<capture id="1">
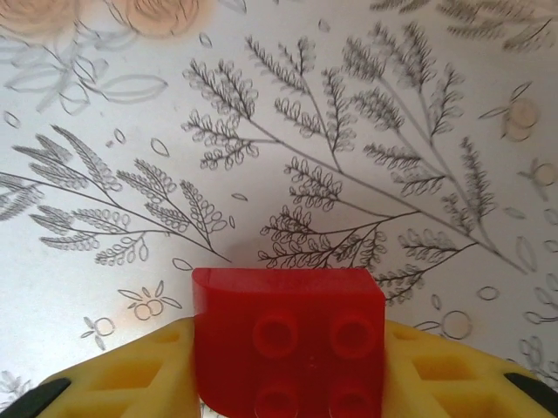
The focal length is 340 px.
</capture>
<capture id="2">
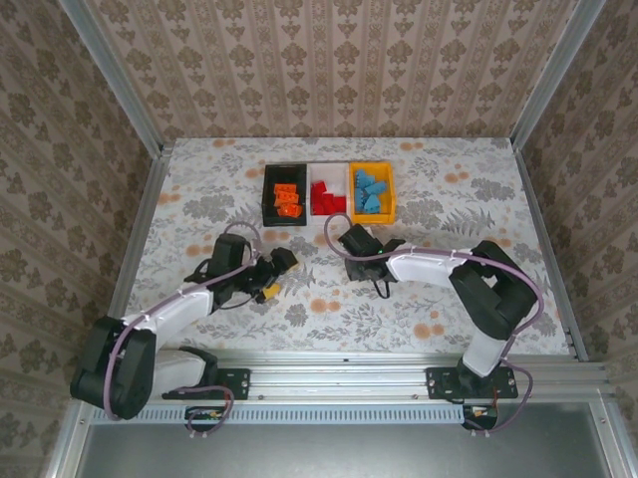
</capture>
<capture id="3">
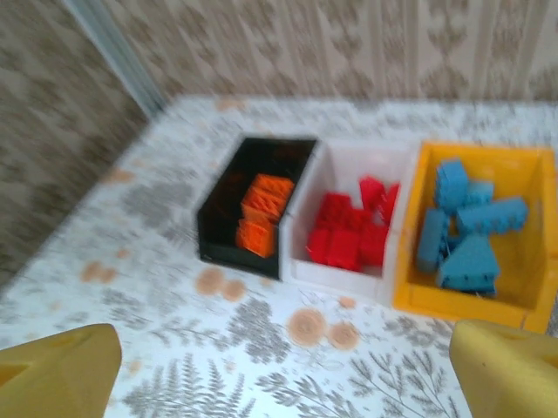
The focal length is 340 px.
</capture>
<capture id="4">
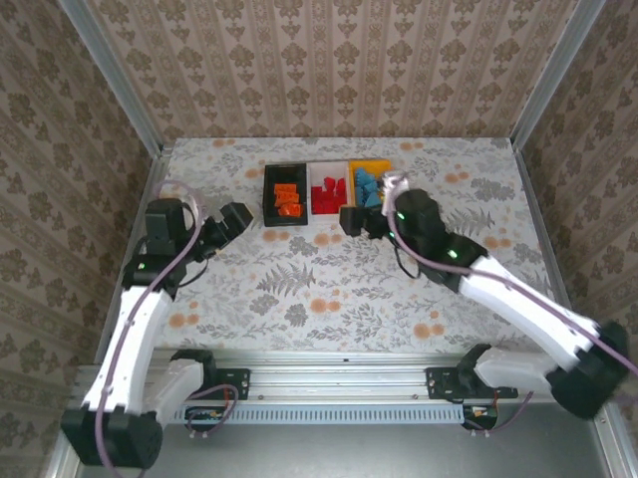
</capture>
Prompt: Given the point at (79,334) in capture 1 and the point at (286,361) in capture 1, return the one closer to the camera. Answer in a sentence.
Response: Between the point at (79,334) in capture 1 and the point at (286,361) in capture 1, the one more in the foreground is the point at (286,361) in capture 1.

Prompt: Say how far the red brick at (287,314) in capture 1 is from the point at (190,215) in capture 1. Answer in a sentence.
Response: The real-world distance between the red brick at (287,314) in capture 1 and the point at (190,215) in capture 1 is approximately 4.9 centimeters.

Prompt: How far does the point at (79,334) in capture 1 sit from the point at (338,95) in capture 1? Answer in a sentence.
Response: The real-world distance between the point at (338,95) in capture 1 and the point at (79,334) in capture 1 is approximately 10.9 centimeters.

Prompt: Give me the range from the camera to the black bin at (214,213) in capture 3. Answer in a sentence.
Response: The black bin at (214,213) in capture 3 appears at a camera distance of 44.1 centimeters.

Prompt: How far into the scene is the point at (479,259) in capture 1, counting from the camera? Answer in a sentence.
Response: The point at (479,259) in capture 1 appears at a camera distance of 10.5 centimeters.

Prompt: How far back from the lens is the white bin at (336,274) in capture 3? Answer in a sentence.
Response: From where the picture was taken, the white bin at (336,274) in capture 3 is about 34.9 centimeters away.

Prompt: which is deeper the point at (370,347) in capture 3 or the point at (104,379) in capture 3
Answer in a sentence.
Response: Of the point at (370,347) in capture 3 and the point at (104,379) in capture 3, the one farther from the camera is the point at (370,347) in capture 3.

